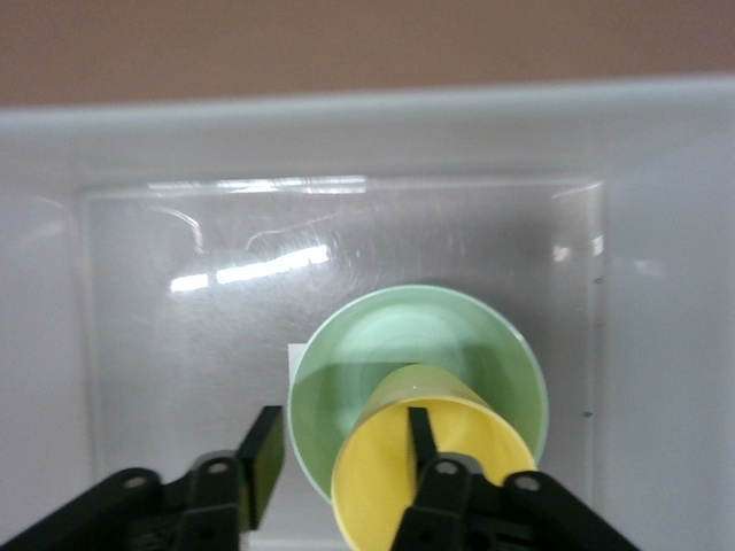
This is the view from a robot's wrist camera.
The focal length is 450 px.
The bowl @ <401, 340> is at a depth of 247 millimetres.
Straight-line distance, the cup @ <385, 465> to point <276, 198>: 149 millimetres.
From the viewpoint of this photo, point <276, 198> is 246 millimetres away.
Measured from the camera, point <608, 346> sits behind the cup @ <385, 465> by 49 millimetres.
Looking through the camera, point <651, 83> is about 234 millimetres away.
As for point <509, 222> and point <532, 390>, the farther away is point <509, 222>.
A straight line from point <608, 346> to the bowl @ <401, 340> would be 114 millimetres long.
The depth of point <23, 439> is 220 millimetres.
